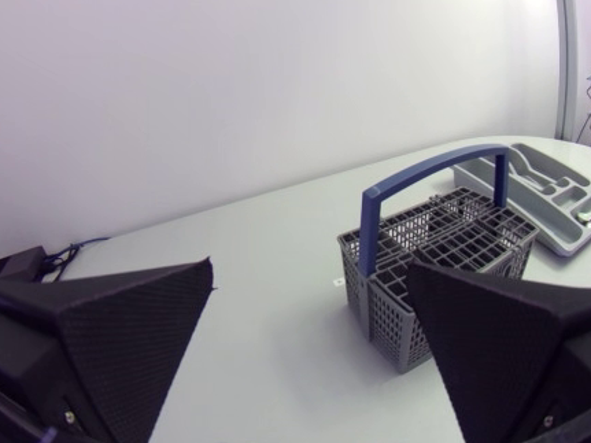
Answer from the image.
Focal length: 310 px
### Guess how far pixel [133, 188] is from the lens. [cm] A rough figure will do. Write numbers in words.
sixty-seven centimetres

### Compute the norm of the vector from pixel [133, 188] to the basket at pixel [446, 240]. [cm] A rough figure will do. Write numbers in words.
sixty-seven centimetres

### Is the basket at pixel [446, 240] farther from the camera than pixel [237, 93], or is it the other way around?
pixel [237, 93]

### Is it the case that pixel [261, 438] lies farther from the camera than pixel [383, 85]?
nope

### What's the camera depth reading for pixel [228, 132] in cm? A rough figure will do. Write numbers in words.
sixty-eight centimetres

